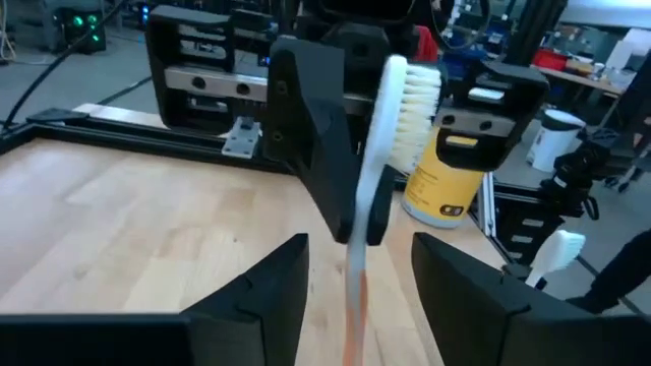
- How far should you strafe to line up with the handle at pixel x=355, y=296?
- 0.1 cm left
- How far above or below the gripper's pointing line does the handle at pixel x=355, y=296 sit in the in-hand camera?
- 1.7 cm down
